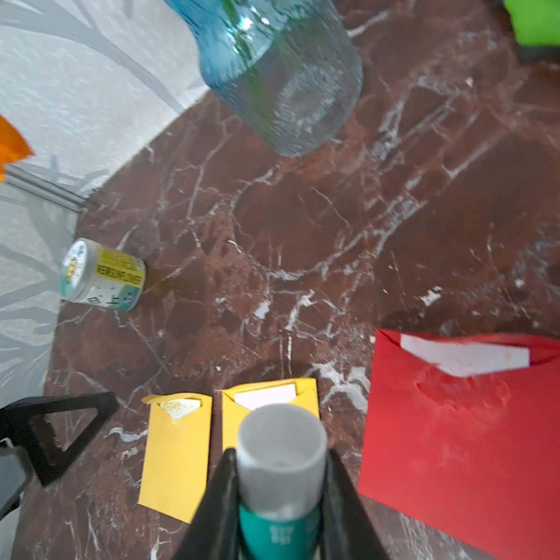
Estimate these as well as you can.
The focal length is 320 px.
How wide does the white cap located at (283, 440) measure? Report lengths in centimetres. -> 2.1 centimetres
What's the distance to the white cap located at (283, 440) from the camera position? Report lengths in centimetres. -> 7.8 centimetres
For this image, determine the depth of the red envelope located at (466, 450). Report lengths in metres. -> 0.191 metres
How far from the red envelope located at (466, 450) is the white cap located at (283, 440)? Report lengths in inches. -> 6.7 inches
